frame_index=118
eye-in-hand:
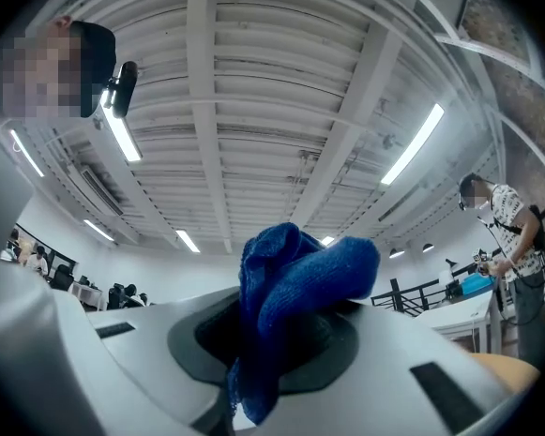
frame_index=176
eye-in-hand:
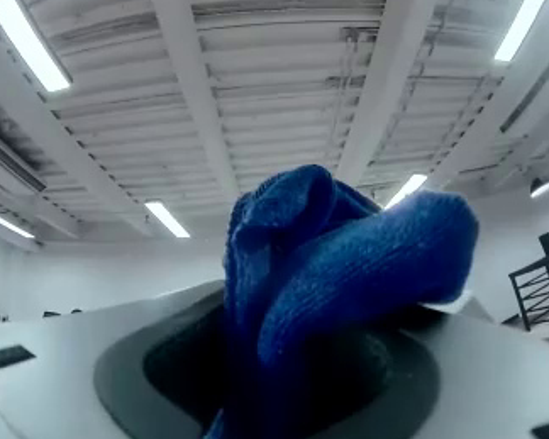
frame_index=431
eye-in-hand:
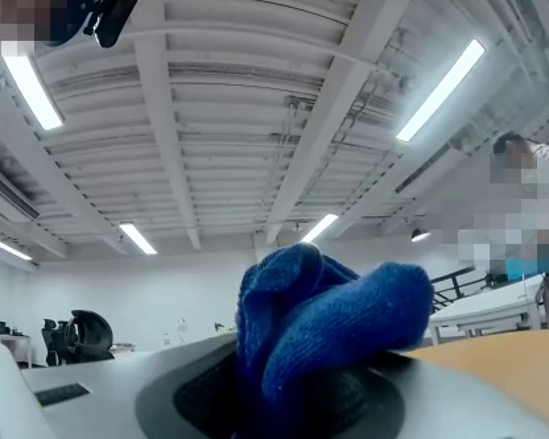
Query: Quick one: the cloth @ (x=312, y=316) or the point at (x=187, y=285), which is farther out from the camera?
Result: the point at (x=187, y=285)
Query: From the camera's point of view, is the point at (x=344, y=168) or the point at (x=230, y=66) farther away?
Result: the point at (x=344, y=168)
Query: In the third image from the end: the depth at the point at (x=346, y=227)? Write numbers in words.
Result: three hundred sixty-six centimetres
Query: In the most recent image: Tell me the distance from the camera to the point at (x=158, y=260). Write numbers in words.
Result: three hundred sixty-eight centimetres
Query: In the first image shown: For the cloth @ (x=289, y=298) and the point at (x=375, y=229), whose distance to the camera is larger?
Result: the point at (x=375, y=229)
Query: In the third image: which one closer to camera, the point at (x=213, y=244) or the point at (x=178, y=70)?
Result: the point at (x=178, y=70)
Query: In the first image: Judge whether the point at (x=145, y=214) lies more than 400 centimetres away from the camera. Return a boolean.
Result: false
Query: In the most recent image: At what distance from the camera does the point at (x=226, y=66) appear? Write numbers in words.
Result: one hundred forty-four centimetres
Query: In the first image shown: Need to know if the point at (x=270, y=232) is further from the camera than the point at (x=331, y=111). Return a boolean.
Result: false
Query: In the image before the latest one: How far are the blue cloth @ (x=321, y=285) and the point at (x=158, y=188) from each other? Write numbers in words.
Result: three hundred seventy-five centimetres
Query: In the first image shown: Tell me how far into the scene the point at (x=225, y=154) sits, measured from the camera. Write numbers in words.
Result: one hundred seventy-five centimetres
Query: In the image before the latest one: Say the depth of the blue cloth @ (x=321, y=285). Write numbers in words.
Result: eight centimetres
